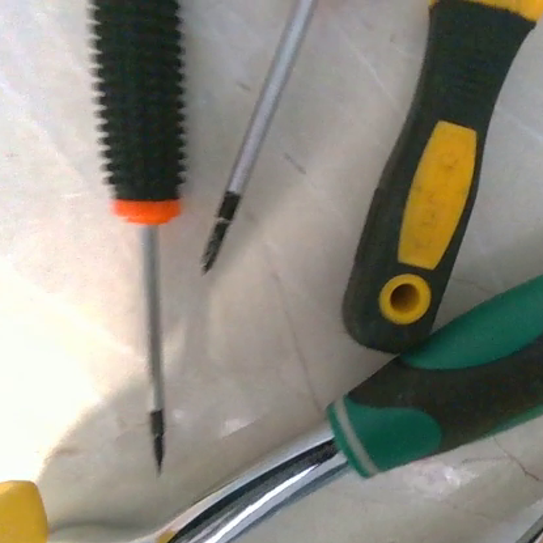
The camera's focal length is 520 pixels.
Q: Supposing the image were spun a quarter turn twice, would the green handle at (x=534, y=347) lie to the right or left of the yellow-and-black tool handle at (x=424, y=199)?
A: left
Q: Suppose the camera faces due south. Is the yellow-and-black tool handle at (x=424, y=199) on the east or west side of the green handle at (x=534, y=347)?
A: east
